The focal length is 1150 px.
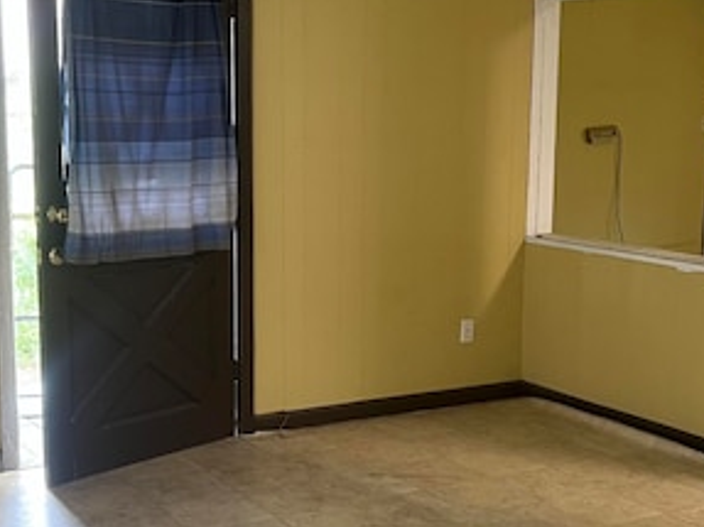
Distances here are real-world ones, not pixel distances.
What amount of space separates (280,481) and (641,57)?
10.0 ft

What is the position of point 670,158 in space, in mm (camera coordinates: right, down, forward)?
(1698, -560, 6179)

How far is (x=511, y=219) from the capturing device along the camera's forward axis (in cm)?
535

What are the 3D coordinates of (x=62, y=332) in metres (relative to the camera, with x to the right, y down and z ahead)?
(-1.08, 0.26, 4.26)

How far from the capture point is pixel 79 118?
4184mm

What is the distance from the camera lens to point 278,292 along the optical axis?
4.84 m

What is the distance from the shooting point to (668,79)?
6.09 metres

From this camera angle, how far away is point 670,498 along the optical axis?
4108 millimetres

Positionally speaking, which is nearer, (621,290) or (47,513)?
(47,513)

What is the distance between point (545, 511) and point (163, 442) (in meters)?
1.56

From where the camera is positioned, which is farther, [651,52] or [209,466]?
[651,52]

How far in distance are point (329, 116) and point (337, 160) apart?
0.19 meters

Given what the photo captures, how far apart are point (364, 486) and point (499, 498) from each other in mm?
498

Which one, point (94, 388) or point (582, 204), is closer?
point (94, 388)

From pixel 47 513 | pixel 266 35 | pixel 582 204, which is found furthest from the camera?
pixel 582 204

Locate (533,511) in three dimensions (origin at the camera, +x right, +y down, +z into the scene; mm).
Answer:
(631, 862, 3979)

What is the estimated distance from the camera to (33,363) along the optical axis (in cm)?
601

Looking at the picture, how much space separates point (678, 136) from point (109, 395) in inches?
136

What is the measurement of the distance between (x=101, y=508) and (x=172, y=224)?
114 centimetres

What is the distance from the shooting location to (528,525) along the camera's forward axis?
12.6 feet

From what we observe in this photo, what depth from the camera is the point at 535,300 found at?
5.37 meters

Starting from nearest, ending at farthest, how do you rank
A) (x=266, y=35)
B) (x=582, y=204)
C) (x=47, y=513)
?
1. (x=47, y=513)
2. (x=266, y=35)
3. (x=582, y=204)

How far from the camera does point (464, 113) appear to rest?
5150 millimetres
